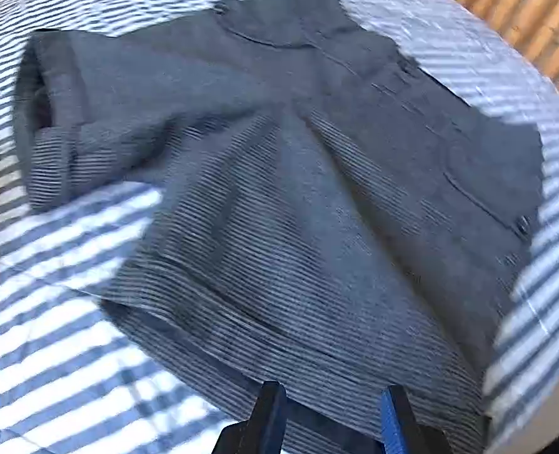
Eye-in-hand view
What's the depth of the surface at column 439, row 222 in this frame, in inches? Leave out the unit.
11.9
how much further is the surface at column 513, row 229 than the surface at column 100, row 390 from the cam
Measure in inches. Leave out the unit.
4.9
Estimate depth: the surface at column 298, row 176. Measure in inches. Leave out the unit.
11.5
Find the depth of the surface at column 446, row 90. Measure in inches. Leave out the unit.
17.1
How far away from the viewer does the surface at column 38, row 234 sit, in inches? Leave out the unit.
9.5
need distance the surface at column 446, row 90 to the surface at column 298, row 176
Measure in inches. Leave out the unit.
10.9
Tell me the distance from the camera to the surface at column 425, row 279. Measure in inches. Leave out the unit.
10.5
